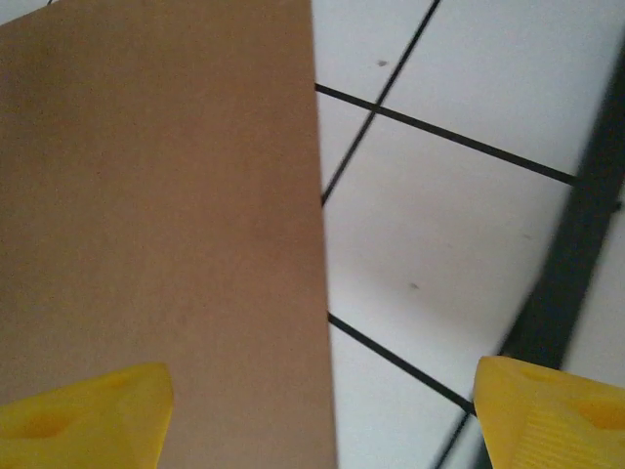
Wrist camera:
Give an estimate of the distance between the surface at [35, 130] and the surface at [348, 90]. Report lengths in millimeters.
232 mm

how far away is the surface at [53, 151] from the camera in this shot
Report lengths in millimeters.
264 mm

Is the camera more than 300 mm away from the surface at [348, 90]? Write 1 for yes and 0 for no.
0

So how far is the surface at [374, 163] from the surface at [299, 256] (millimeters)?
57 mm

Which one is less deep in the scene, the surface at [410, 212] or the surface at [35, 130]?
The surface at [410, 212]

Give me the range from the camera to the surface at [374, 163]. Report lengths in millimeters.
185 mm

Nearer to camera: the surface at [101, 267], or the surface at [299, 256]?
The surface at [299, 256]

